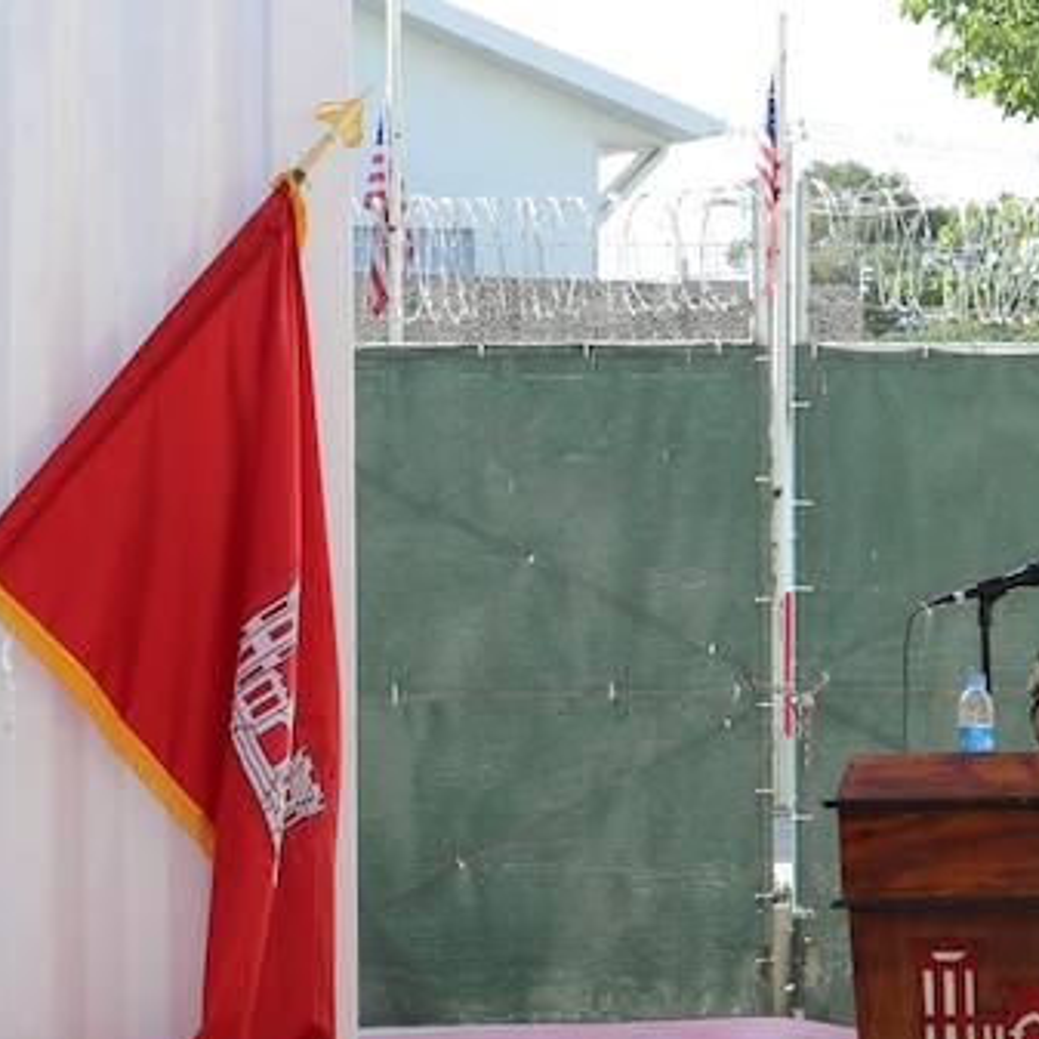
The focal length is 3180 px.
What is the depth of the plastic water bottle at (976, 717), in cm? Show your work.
Opposite edges: (976, 670), (976, 753)
Actual span ≈ 15.9 cm
Apparent span = 753 - 670 = 83 px
Distance from the camera = focal length * actual span / apparent span = 3180 * 15.9 / 83 = 609.2 cm
